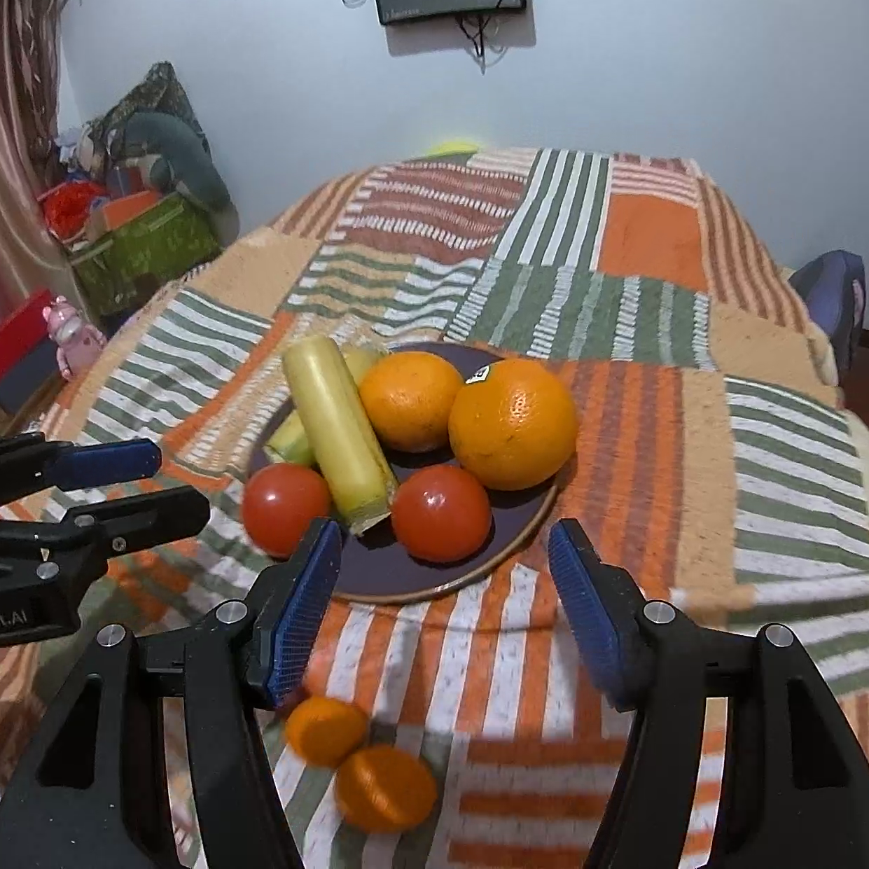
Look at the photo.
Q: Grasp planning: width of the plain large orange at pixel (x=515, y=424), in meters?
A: 0.062 meters
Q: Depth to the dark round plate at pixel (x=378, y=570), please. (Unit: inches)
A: 8.2 inches
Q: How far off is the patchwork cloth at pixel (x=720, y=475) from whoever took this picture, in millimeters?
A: 212 millimeters
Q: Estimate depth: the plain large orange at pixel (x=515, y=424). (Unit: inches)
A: 7.8 inches
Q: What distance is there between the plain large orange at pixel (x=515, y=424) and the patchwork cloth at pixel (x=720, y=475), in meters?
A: 0.132 meters
